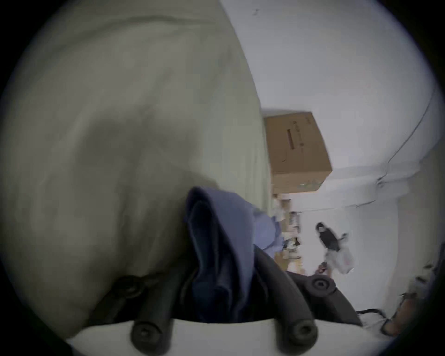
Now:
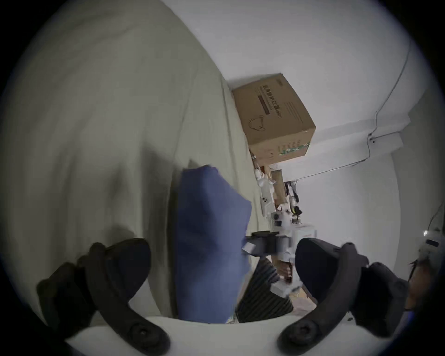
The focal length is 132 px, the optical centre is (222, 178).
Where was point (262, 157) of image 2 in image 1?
[278, 186]
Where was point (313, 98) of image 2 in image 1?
[334, 138]
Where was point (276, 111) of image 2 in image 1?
[301, 148]
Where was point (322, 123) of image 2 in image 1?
[337, 163]
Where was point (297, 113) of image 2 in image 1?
[319, 153]
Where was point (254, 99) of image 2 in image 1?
[282, 131]
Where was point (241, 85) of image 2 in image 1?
[273, 115]
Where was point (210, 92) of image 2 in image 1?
[258, 129]
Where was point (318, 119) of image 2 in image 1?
[334, 158]
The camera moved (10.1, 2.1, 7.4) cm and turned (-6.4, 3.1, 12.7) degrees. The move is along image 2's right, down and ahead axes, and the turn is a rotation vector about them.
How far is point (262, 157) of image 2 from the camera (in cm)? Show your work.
Same point in image 1: (278, 186)
Lens distortion: small
Corrected for the turn = (278, 186) rotated by (6.4, -3.1, -12.7) degrees = (269, 160)
Parallax in x = 269 - 262 = 7 px, too small to triangulate
Depth ≈ 106.8 cm
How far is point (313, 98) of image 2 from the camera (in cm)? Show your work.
Same point in image 1: (334, 138)
Lens distortion: too large to triangulate
Depth ≈ 108.7 cm
